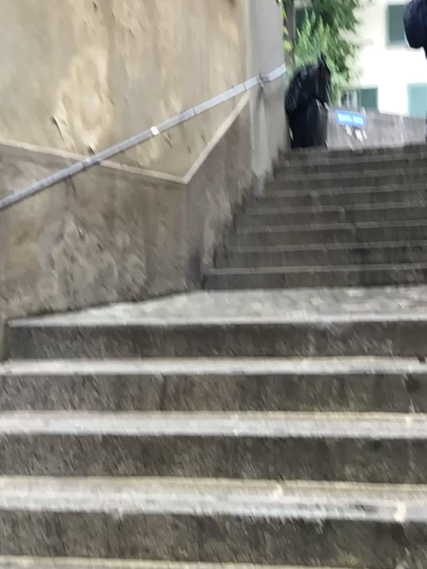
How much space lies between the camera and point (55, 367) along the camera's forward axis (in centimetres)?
317

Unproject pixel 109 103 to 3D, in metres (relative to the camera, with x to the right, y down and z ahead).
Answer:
(-0.55, -0.97, 4.49)

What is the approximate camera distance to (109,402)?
9.96 ft

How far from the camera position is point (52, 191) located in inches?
149

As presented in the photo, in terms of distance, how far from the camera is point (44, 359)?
327cm

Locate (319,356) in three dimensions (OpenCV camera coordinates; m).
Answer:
(0.40, 0.27, 3.02)

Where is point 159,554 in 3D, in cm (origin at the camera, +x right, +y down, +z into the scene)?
(-16, 79, 236)

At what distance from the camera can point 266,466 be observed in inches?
101

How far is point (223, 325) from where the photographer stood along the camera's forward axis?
131 inches

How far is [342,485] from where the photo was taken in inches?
95.2

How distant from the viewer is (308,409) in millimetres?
2772

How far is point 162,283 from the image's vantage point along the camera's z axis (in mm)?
4739

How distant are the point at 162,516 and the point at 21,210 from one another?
5.43 ft
